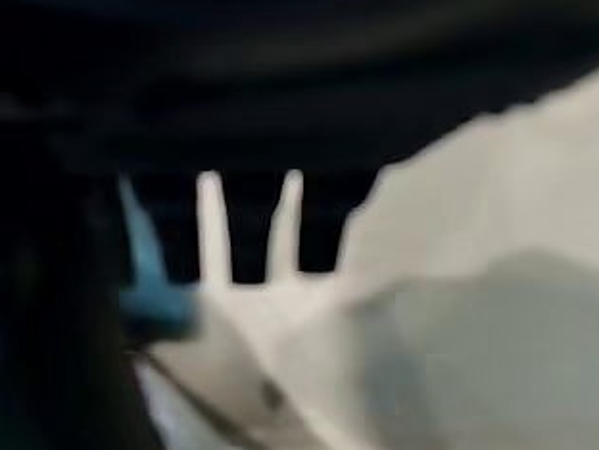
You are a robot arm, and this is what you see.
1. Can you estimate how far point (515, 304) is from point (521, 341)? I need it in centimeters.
1.1 centimeters
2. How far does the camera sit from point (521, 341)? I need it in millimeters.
Maybe 172 millimeters.
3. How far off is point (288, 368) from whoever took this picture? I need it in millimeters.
Approximately 226 millimeters.
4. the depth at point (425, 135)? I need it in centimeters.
7.4 centimeters or so.
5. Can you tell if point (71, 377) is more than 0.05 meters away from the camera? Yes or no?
Yes.
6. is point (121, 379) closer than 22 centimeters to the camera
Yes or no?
Yes.
